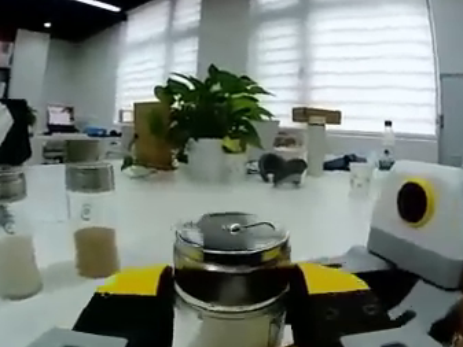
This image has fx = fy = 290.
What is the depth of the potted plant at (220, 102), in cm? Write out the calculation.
Real size ≈ 33.0 cm
Opposite edges: (173, 150), (247, 76)
Apparent size = sqrt((247 - 173)^2 + (150 - 76)^2) = 105 px
Depth = focal length * real size / apparent size = 290 * 33.0 / 105 = 91.1 cm
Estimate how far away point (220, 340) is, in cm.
8.6
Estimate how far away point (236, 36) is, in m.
2.817
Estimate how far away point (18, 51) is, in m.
3.717
